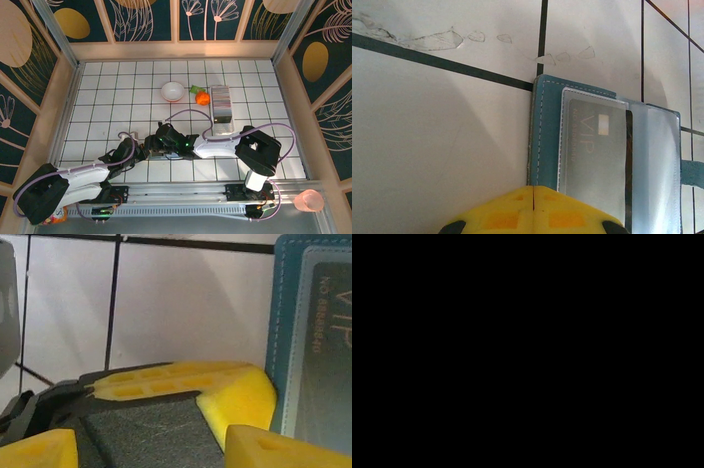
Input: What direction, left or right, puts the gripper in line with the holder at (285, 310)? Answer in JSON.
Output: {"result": "right"}
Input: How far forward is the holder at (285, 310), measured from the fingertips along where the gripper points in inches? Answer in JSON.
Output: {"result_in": 2.2}
